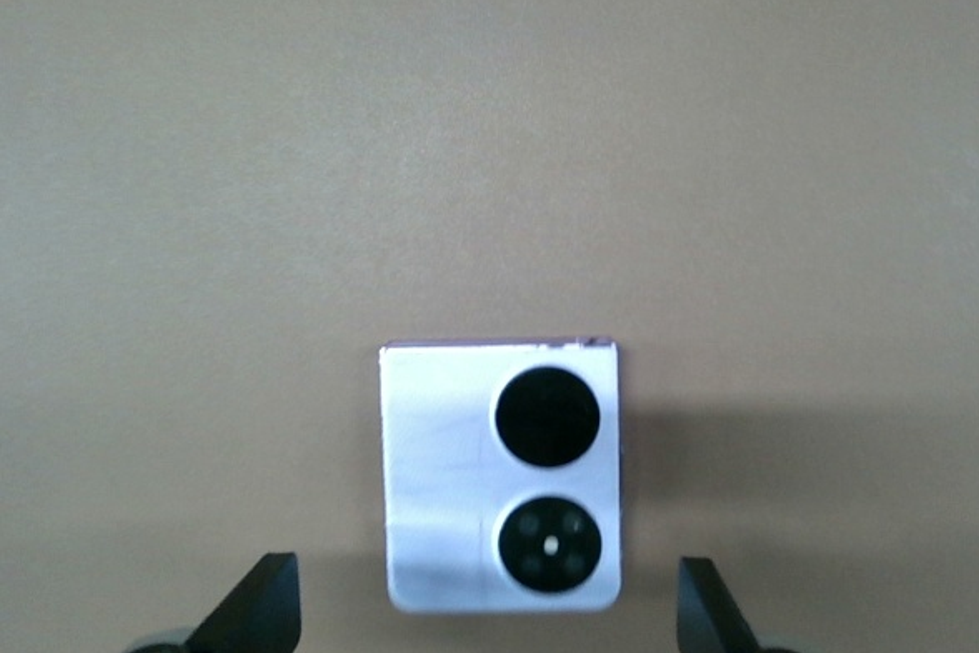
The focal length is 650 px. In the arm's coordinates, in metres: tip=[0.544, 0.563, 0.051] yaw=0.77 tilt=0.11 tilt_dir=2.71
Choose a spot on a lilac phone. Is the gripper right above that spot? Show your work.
Lilac phone: at (501, 475)
Spot straight below the gripper: (505, 532)
Gap right in the picture ≈ -0.001 m
Gap up in the picture ≈ 0.018 m
Picture right, in the arm's axes = (cos(yaw), sin(yaw)) = (cos(0.77), sin(0.77)) = (0.718, 0.696)
Picture up, in the arm's axes = (-sin(yaw), cos(yaw)) = (-0.696, 0.718)
Move = gap right * picture right + gap up * picture up = -0.001 * (0.718, 0.696) + 0.018 * (-0.696, 0.718) = (-0.013, 0.012) m
Goal = tip + move = (0.544, 0.563) + (-0.013, 0.012) = (0.531, 0.575) m
Distance to move = sqrt((-0.013)^2 + 0.012^2) = 0.018 m
Lined up (within 0.02 m)? 0.018 < 0.02, so yes
